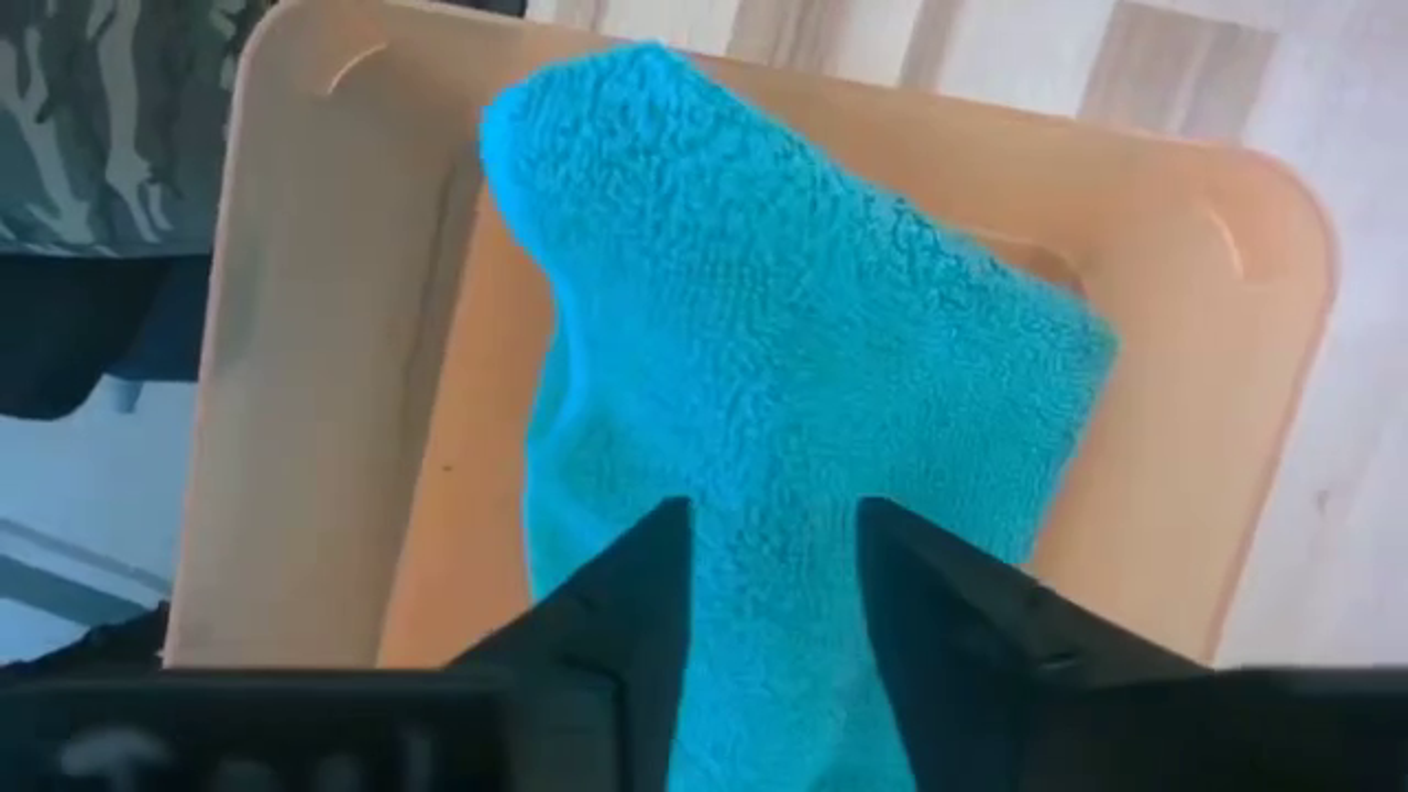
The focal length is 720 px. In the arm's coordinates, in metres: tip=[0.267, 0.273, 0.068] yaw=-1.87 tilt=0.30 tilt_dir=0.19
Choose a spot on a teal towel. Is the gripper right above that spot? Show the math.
Teal towel: pixel (768, 377)
Going straight down, the gripper lands at: (791, 444)
Error right in the image ≈ -0.002 m
Error up in the image ≈ 0.022 m
Image right, in the arm's axes = (cos(yaw), sin(yaw)) = (cos(-1.87), sin(-1.87)) = (-0.295, -0.956)
Image up, in the arm's axes = (-sin(yaw), cos(yaw)) = (0.956, -0.295)
Move = error right × image right + error up × image up = -0.002 × (-0.295, -0.956) + 0.022 × (0.956, -0.295) = (0.022, -0.005) m
Goal = tip + move = (0.267, 0.273) + (0.022, -0.005) = (0.289, 0.268) m
Length of the move = √(0.022² + (-0.005)²) = 0.023 m
Lined up (within 0.02 m)? 0.023 ≥ 0.02, so no
